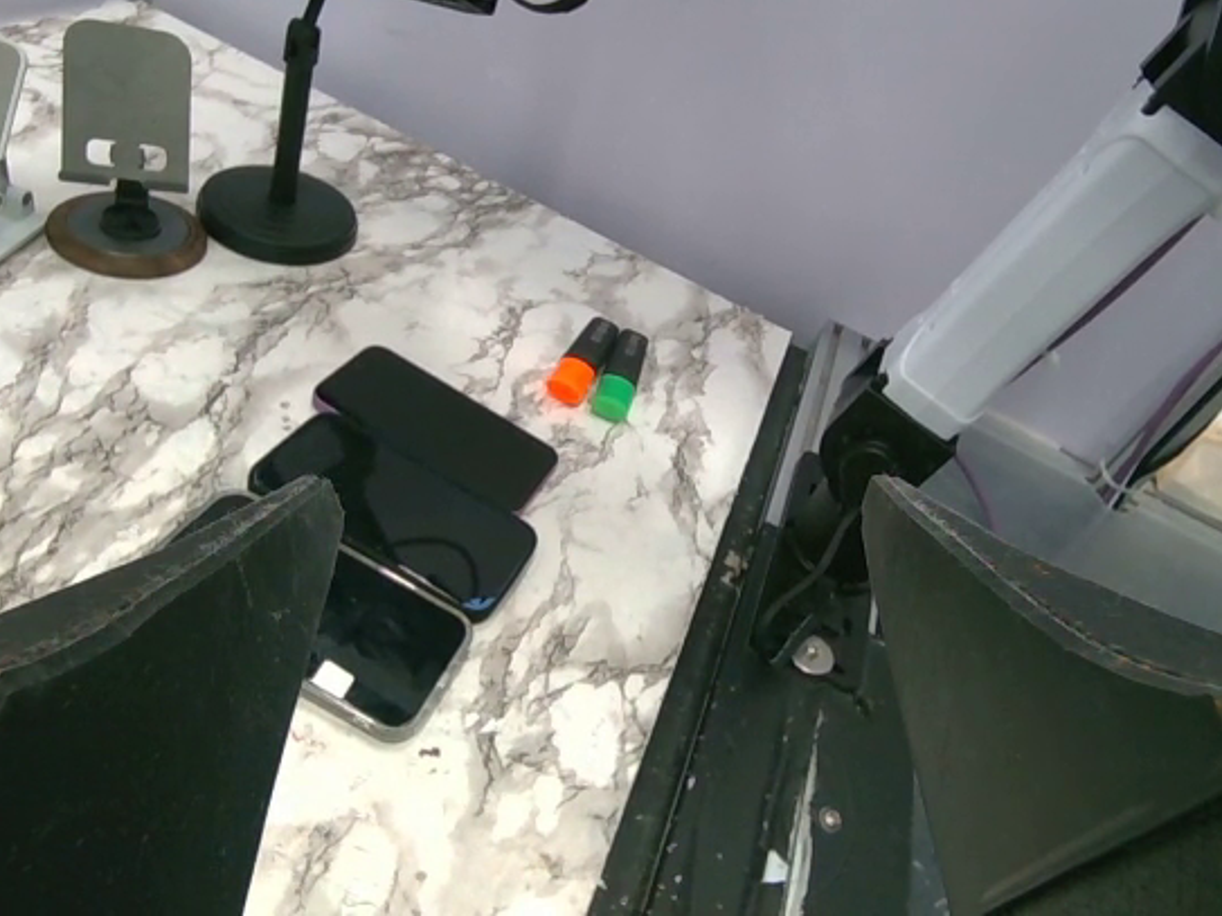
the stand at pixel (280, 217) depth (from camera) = 64 cm
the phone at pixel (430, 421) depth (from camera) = 55 cm
